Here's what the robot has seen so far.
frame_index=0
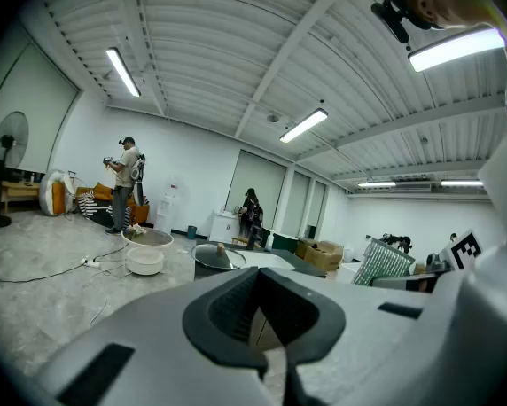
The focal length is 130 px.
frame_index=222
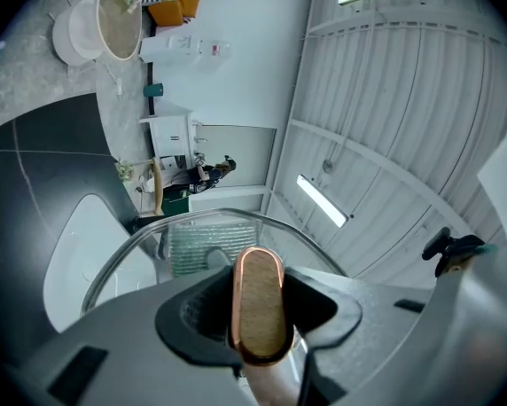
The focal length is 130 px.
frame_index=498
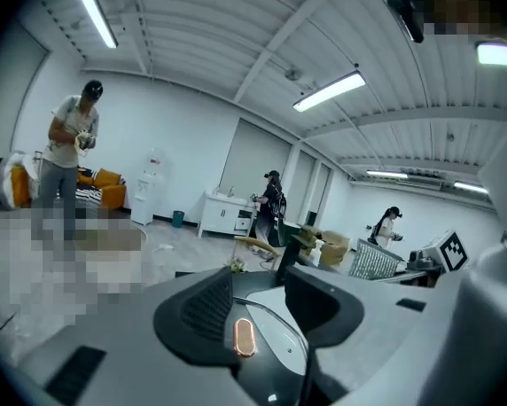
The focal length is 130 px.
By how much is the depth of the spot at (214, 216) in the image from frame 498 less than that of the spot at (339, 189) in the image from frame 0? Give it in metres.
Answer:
2.41
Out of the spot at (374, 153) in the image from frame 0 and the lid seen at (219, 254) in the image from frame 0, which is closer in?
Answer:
lid seen at (219, 254) in the image from frame 0
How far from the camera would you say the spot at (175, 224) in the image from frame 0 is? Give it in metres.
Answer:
2.99
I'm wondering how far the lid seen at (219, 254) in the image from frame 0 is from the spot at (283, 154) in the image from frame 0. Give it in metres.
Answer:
3.55
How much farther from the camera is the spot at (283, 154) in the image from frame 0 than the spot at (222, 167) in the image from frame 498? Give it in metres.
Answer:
0.91
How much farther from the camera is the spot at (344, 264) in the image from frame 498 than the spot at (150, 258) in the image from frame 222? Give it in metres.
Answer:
2.28
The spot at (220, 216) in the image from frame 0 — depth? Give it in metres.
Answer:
2.90
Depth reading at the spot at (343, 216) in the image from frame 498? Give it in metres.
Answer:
4.73
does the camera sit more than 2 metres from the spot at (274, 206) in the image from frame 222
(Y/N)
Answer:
Y.
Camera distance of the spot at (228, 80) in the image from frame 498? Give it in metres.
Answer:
1.94
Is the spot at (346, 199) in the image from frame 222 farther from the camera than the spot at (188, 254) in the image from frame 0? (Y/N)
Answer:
N.
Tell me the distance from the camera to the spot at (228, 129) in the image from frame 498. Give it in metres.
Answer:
2.64
